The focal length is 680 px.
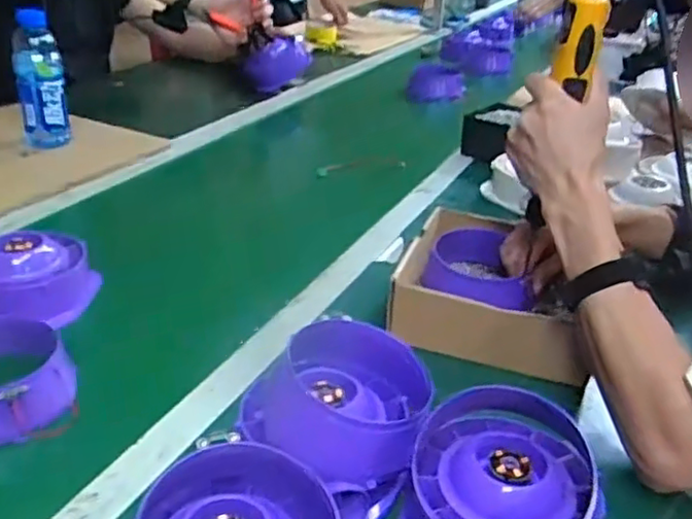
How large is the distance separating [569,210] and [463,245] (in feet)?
0.787

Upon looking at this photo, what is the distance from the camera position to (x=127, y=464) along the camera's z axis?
0.537 metres

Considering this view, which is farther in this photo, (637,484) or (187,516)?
(637,484)

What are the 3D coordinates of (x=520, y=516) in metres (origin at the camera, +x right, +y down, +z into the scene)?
(0.114, 0.168, 0.447)

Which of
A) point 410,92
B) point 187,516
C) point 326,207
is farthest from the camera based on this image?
point 410,92

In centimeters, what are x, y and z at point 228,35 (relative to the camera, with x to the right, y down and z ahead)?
(-23.4, -44.4, 135.8)

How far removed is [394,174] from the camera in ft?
4.191

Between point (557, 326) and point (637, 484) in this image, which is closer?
point (637, 484)

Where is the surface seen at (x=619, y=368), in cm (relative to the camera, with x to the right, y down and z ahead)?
(20.9, 8.3, 52.4)

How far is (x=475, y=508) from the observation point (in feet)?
1.496

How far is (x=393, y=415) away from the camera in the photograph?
54.2 cm

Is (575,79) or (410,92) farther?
(410,92)

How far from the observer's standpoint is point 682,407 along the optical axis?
0.491m

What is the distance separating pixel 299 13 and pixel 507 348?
167.3cm

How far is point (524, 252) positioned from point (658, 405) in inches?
9.88

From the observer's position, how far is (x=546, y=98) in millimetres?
589

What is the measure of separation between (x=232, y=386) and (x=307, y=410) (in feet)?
0.487

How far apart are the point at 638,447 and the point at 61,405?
473 millimetres

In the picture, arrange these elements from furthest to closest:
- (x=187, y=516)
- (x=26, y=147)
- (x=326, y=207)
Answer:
(x=326, y=207) > (x=26, y=147) > (x=187, y=516)

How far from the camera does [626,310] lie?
1.773 feet

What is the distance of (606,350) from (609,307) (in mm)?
36

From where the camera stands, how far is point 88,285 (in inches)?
29.48

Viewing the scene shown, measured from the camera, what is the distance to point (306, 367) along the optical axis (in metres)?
0.531
